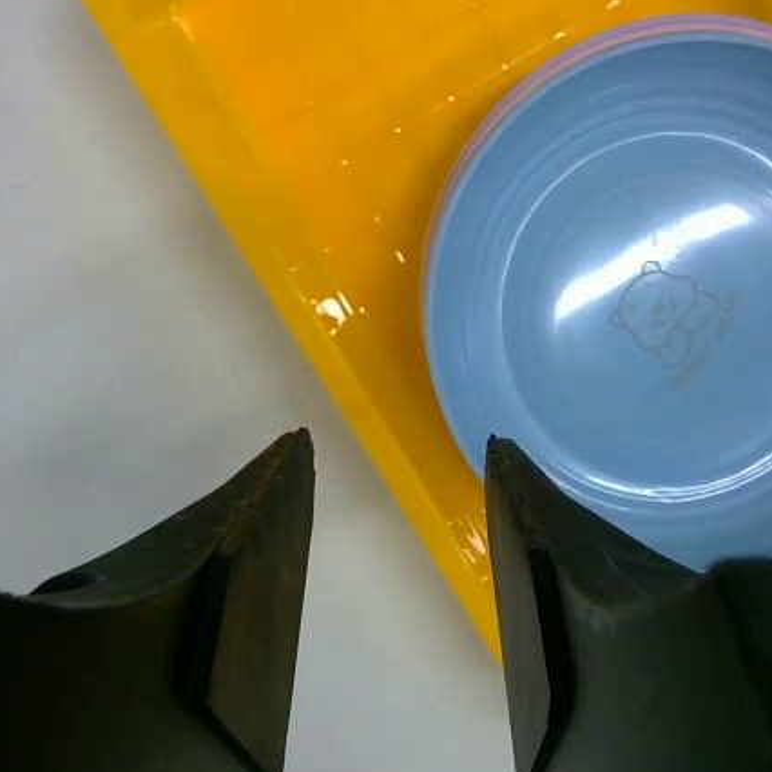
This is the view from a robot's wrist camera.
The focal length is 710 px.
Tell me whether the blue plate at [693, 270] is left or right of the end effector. To center on the blue plate at [693, 270], the arm must translate right.
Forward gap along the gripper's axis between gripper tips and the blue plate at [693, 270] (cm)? The forward offset of the blue plate at [693, 270] from the gripper's fingertips along the approach axis is 12.7 centimetres.
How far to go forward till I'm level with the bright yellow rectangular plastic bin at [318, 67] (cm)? In the gripper's forward direction, the gap from the tips to the bright yellow rectangular plastic bin at [318, 67] measures 19.6 centimetres.
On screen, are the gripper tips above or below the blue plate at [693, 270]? The gripper tips appear below the blue plate at [693, 270] in the picture.
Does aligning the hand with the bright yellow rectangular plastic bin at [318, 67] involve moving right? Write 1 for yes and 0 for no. 0
